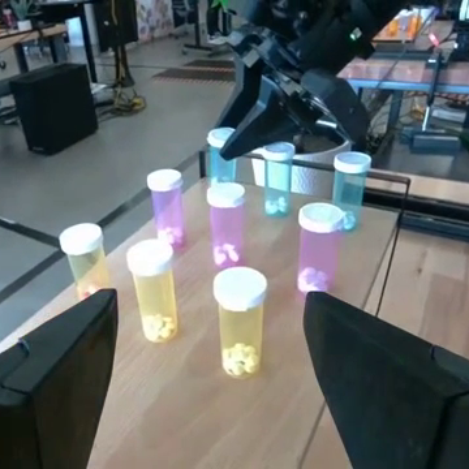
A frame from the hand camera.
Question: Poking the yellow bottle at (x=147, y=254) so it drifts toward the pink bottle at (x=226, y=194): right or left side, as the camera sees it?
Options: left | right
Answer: left

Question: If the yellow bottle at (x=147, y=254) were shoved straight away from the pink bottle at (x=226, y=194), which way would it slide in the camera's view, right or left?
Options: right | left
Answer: left

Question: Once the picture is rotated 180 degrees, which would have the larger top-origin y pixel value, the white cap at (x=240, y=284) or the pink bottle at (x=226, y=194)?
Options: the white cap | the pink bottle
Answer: the pink bottle

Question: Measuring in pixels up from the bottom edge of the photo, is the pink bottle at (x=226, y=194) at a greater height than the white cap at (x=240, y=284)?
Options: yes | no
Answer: yes

